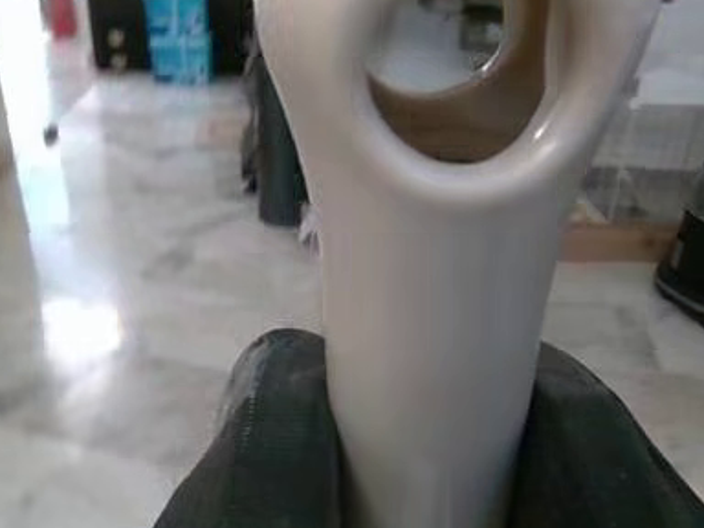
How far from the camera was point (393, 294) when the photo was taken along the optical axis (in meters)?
0.064

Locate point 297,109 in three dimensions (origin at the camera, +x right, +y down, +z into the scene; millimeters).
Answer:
(-4, -13, 63)

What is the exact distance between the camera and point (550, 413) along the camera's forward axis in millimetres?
78

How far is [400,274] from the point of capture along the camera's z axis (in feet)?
0.207

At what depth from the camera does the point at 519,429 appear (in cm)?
7.7

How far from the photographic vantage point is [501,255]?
63mm

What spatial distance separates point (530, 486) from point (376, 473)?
0.018 metres

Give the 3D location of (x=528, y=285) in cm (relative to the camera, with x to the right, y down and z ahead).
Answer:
(1.6, 0.2, 6.7)

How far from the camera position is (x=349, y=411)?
0.071 m

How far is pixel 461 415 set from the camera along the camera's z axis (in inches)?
2.70

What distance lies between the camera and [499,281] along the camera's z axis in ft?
0.210

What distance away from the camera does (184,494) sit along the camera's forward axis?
7.1cm

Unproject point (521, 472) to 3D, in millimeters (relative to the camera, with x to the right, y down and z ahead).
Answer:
(19, 23, 80)
